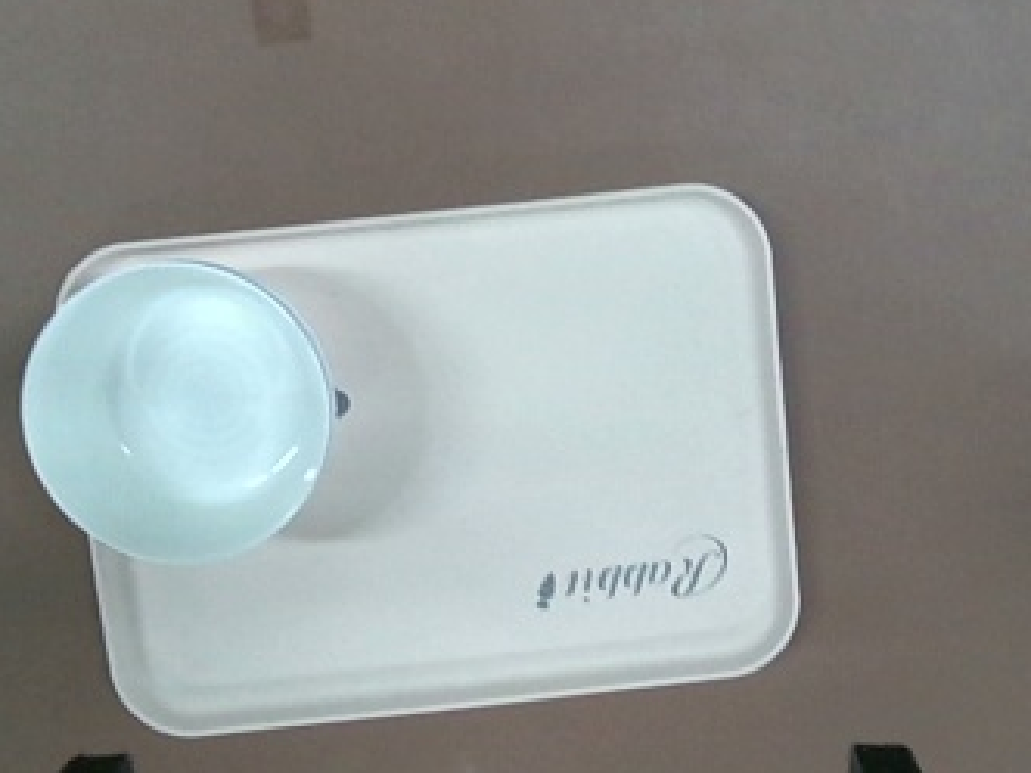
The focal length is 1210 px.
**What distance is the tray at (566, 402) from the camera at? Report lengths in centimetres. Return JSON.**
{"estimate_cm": 53.0}

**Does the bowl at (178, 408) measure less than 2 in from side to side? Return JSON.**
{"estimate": false}

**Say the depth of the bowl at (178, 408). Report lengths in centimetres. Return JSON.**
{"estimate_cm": 50.8}

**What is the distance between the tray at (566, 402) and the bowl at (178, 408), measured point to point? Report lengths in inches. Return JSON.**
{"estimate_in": 6.5}

